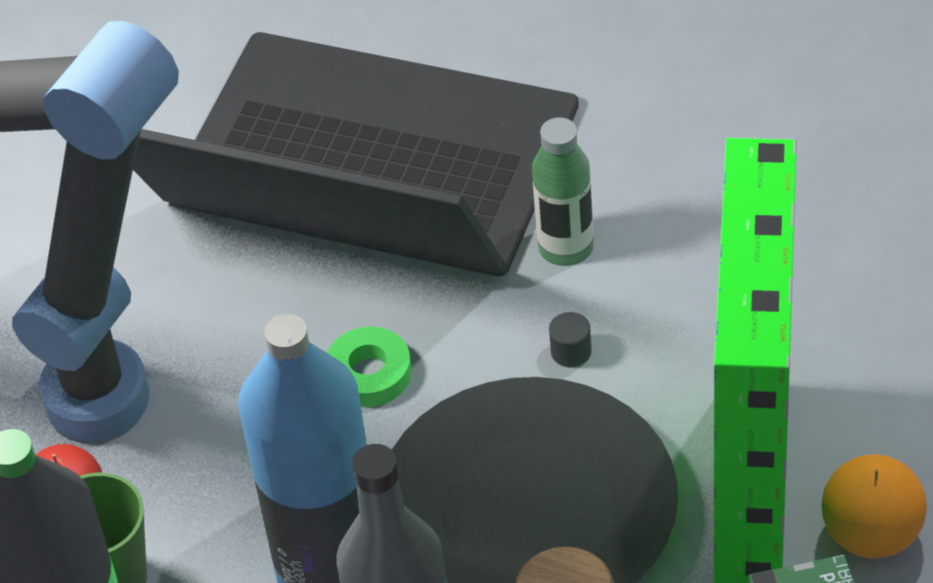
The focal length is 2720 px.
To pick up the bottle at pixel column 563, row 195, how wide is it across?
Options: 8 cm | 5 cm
5 cm
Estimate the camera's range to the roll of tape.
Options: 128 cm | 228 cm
228 cm
